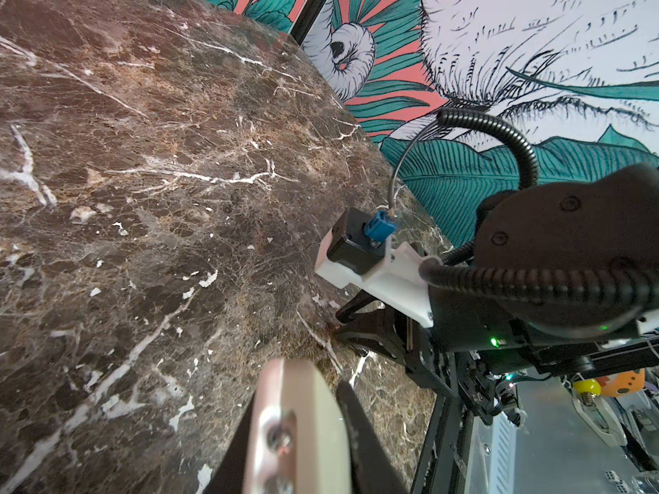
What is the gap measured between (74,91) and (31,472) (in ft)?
0.896

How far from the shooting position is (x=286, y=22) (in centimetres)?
70.2

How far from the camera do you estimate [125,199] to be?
0.214 m

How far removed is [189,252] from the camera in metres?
0.230

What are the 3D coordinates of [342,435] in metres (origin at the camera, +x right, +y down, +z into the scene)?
(0.003, 0.040, 0.066)

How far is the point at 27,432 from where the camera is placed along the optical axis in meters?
0.127

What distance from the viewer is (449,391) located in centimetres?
21.6

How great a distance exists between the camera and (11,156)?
173mm

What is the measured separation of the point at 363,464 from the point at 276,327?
0.654 ft

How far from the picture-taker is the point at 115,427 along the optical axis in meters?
0.150

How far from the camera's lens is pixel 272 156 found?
14.94 inches

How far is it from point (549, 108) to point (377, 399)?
608 millimetres

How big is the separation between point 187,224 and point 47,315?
0.374 feet

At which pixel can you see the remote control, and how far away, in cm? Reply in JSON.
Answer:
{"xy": [293, 410], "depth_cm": 6.1}

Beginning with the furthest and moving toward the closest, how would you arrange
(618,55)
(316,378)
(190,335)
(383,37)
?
(383,37)
(618,55)
(190,335)
(316,378)

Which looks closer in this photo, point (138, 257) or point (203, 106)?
point (138, 257)

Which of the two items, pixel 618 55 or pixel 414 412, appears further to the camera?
pixel 618 55

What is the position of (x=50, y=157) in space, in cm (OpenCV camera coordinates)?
(-21.3, -6.4, 19.0)
